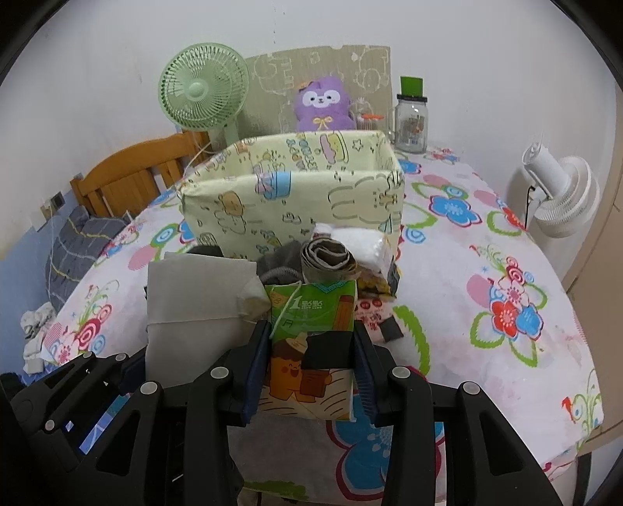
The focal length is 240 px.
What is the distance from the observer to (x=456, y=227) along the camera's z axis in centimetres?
25.7

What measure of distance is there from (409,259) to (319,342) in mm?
161

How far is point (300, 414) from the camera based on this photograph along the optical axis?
9.5cm

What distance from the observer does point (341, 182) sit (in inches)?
6.33

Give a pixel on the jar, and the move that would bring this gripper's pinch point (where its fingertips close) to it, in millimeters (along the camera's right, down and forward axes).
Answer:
(412, 117), offset (224, -364, 286)

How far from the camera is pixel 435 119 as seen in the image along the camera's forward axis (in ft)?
1.674

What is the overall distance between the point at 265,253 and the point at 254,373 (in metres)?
0.153

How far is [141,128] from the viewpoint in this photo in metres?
0.605

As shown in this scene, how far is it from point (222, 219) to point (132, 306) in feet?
0.515

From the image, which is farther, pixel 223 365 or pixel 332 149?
pixel 332 149

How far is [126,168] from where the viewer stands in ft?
2.277

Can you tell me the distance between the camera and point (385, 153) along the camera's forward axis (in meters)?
0.201

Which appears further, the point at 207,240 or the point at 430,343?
the point at 207,240

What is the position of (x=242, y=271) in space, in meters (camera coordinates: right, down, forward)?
(-0.038, 0.003, 0.132)

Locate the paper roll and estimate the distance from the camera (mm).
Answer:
(327, 261), 116 mm

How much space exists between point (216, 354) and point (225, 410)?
54 mm

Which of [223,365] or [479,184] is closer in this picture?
[223,365]

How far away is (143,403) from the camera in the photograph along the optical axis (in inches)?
2.10

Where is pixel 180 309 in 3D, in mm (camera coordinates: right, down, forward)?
(-67, 22, 111)
